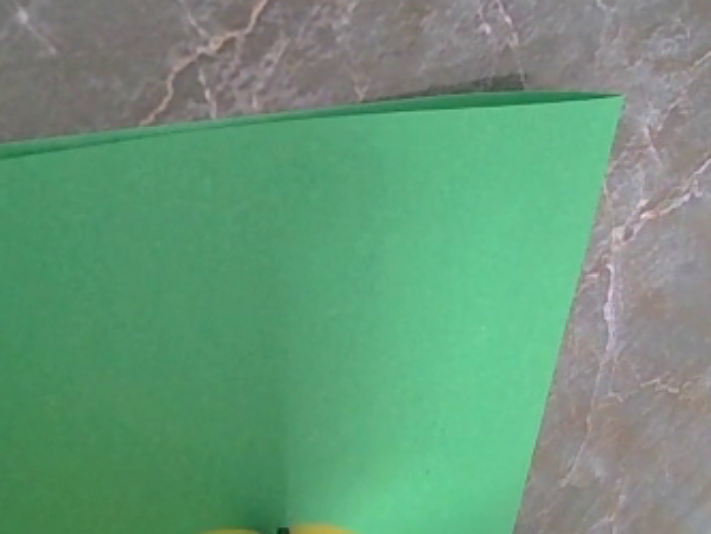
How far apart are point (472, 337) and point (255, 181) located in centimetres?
3.9

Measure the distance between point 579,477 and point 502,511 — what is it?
0.028m

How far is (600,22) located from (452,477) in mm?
58

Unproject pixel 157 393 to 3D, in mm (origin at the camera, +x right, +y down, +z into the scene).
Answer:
(-17, 11, 72)

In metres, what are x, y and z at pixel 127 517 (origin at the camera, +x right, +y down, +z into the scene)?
(-0.021, 0.023, 0.075)

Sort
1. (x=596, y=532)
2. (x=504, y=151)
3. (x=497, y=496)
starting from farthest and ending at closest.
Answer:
1. (x=596, y=532)
2. (x=497, y=496)
3. (x=504, y=151)

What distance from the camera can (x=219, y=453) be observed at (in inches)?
3.14

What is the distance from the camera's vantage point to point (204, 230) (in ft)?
0.227

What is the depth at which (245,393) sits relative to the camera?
0.260ft

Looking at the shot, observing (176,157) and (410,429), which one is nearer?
(176,157)

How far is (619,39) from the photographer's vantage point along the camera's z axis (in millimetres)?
106

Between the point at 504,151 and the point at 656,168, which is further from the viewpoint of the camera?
the point at 656,168

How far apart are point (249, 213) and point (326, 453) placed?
3.1 cm

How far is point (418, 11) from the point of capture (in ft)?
0.265

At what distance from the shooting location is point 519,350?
10.8 centimetres

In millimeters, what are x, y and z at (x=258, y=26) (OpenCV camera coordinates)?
(-8, -20, 69)

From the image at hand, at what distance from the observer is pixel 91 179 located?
61mm

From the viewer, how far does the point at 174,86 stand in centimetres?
6.5

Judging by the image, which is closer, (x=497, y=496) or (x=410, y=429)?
(x=410, y=429)

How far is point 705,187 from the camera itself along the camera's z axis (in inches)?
5.40

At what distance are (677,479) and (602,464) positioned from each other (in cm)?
3.7

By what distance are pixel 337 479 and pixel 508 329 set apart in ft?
0.092

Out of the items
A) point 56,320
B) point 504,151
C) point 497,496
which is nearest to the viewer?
point 56,320
